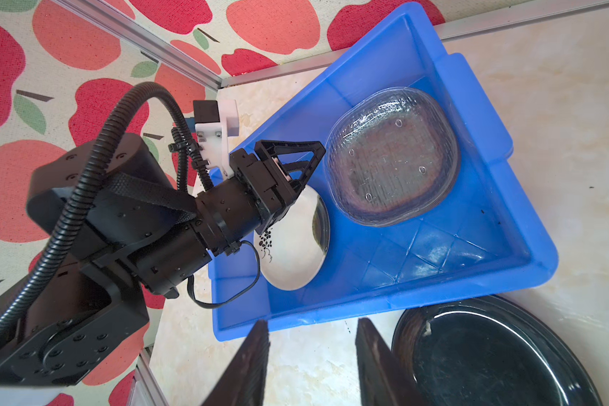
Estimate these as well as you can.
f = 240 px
**Question:** If this photo were rotated a quarter turn clockwise, which part would the black plate seen at <490, 366> end up in, top or bottom?
**Answer:** bottom

**Question:** Suppose a toy car drives from the blue plastic bin seen at <478, 246> straight to the photo's left side. Does it have to cross the middle of the photo?
**Answer:** yes

**Question:** For a narrow frame that holds only half the photo, right or left, which half should go in so the part of the blue plastic bin seen at <478, 246> is excluded?
**Answer:** left

